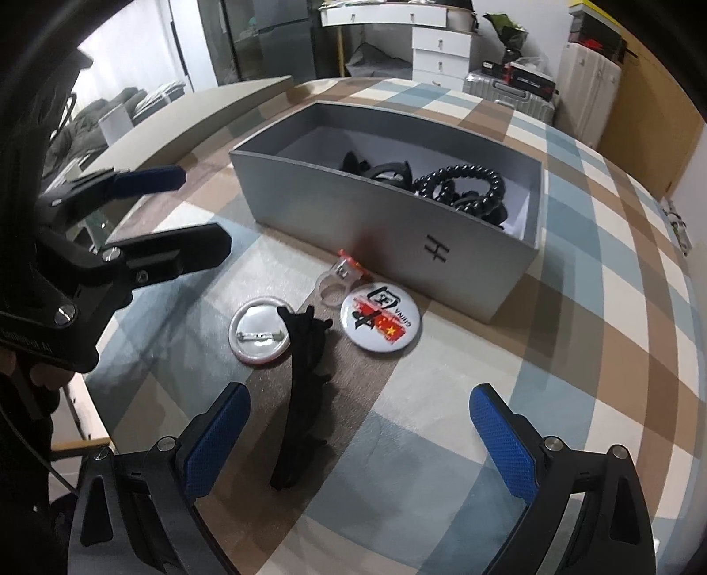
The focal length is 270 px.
dist the point at x=420, y=91 to the printed pin badge seen at x=380, y=316?
1. 771 millimetres 2. 459 millimetres 3. 1294 millimetres
2
Any idea how far the grey open box seen at x=354, y=208 is from the face-down pin badge seen at x=259, y=330?
1. 133 millimetres 2. 85 millimetres 3. 207 millimetres
2
Could you estimate how far the printed pin badge seen at x=380, y=316 is from the camera?
1. 30 millimetres 2. 66 millimetres 3. 143 millimetres
3
Depth of the face-down pin badge seen at x=259, y=330 from the viewer?
1. 148 millimetres 2. 282 millimetres
1
Is the point at x=204, y=315 nearer the camera than the long black hair clip seen at x=303, y=394 is?
1. Yes 2. No
2
For this image, determine the depth of the grey open box seen at x=354, y=208.
1. 221 millimetres 2. 130 millimetres
2
does the point at x=470, y=208 sit further than 60 millimetres away from the lens
1. No 2. Yes
2
